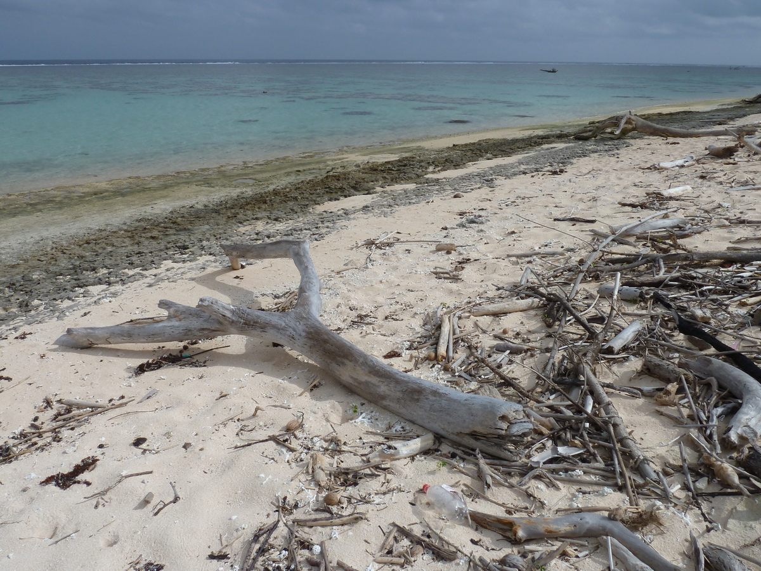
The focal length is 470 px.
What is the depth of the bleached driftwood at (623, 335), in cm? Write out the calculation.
Edge pixels: (603, 353), (642, 321)
Physical span: about 33.8 cm
Apparent span = sqrt((642 - 603)^2 + (353 - 321)^2) = 50 px
Distance from the camera = focal length * physical span / apparent span = 470 * 33.8 / 50 = 317.7 cm
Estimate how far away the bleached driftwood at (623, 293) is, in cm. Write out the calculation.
Edge pixels: (597, 289), (643, 293)
Physical span: about 36.8 cm
Apparent span = sqrt((643 - 597)^2 + (293 - 289)^2) = 46 px
Distance from the camera = focal length * physical span / apparent span = 470 * 36.8 / 46 = 376.0 cm
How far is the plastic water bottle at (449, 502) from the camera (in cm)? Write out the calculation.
Edge pixels: (423, 484), (470, 522)
Physical span: about 28.7 cm
Apparent span = sqrt((470 - 423)^2 + (522 - 484)^2) = 60 px
Distance from the camera = focal length * physical span / apparent span = 470 * 28.7 / 60 = 224.8 cm
